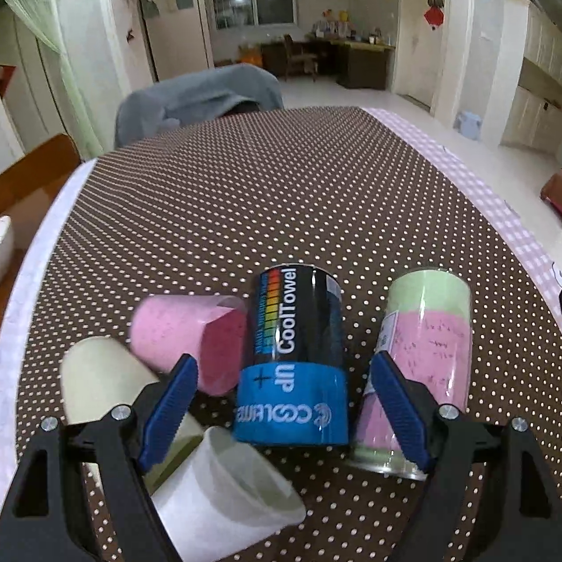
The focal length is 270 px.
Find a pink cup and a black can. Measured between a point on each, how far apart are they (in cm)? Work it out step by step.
Pink cup: at (170, 325), depth ≈ 16.4 cm
Black can: at (291, 397), depth ≈ 13.0 cm
Difference across the image ≈ 8.3 cm
Depth difference = 16.4 − 13.0 = 3.4 cm
Total distance = √(difference across the image² + depth difference²) = √(8.3² + 3.4²) = 9.0 cm
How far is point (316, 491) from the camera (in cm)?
14.8
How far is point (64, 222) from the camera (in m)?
0.341
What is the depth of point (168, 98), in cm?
59.3
